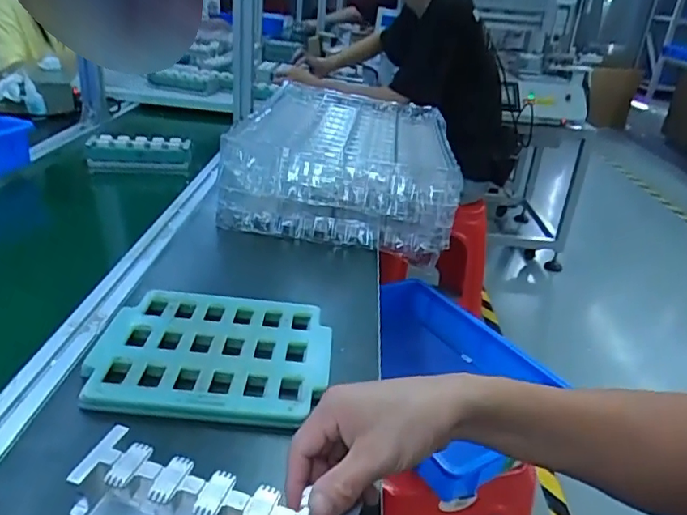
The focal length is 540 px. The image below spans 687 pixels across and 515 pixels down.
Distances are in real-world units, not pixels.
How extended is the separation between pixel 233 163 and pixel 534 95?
5.679ft

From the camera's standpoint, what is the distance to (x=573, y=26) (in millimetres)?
2294

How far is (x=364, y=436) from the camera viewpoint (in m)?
0.364

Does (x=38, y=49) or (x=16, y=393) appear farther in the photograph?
(x=38, y=49)

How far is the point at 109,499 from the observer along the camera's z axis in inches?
15.05

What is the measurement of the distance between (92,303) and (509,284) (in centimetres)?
209.9

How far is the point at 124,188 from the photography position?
111.9 centimetres

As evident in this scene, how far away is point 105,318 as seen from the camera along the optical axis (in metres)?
0.593

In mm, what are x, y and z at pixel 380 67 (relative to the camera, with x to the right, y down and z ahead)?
(157, -811, 2322)

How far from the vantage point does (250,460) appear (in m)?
0.476

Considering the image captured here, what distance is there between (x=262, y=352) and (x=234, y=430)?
0.341ft

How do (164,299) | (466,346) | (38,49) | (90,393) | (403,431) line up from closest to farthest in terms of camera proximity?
(403,431), (90,393), (164,299), (466,346), (38,49)

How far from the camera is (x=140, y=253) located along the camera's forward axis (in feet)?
2.348

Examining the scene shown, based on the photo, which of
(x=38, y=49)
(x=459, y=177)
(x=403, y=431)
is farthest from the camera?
(x=38, y=49)

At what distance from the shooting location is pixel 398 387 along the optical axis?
0.380m

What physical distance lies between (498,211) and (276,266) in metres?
2.238

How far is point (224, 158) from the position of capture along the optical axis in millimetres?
796

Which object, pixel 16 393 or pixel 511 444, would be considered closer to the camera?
pixel 511 444

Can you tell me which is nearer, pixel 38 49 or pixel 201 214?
pixel 201 214

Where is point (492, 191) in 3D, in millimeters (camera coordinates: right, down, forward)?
(751, -332, 2731)

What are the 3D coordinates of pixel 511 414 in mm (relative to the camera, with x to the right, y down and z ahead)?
(117, 109, 379)

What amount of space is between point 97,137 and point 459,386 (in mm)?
946

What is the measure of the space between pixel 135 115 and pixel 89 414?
4.094 ft
